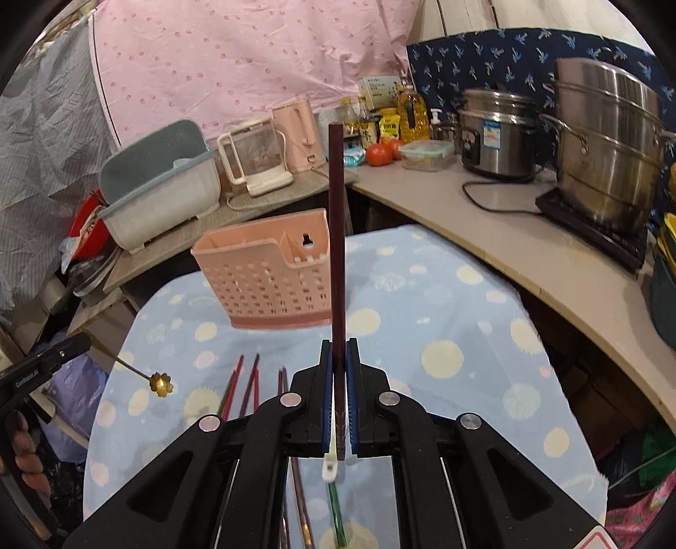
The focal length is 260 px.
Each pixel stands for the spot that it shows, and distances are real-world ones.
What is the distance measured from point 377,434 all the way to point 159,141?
3.150 ft

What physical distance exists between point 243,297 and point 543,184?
0.842 metres

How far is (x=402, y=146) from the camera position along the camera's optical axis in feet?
2.437

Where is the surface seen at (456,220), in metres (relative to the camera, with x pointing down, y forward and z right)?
(-0.127, 0.473, 0.231)

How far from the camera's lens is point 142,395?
306mm

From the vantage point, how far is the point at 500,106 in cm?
46.6

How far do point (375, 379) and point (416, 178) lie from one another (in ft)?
2.344

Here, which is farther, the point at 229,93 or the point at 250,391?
the point at 229,93

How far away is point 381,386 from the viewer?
89 millimetres

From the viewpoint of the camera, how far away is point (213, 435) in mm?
59

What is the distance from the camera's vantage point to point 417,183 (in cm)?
65.2

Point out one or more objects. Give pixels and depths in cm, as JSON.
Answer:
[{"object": "gold spoon", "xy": [159, 383], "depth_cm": 22.6}, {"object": "dark chopstick", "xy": [337, 237], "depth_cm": 9.2}]

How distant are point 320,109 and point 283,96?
0.173 m

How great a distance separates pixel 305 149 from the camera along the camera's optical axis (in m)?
0.785

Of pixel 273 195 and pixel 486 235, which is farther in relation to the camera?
pixel 273 195

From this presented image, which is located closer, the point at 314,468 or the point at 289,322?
the point at 314,468

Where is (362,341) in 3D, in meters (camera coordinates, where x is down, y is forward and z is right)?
(0.075, 0.339, 0.030)

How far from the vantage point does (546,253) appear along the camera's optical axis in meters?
0.352
